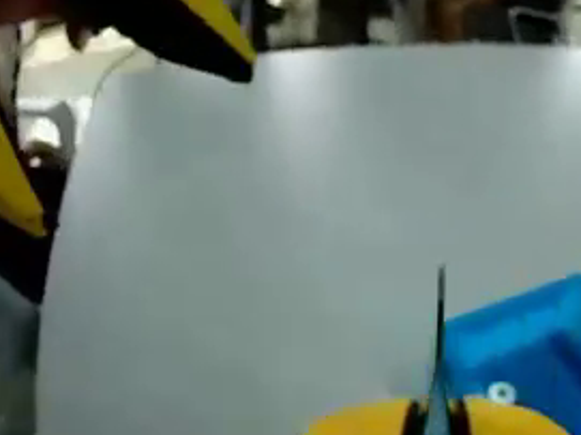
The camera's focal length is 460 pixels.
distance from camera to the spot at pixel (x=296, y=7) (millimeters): 2609
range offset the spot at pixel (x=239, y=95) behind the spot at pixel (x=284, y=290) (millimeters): 262
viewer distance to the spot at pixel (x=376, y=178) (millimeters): 440
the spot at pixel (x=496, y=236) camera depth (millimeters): 364
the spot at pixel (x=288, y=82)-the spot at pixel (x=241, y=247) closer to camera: spot at pixel (x=241, y=247)
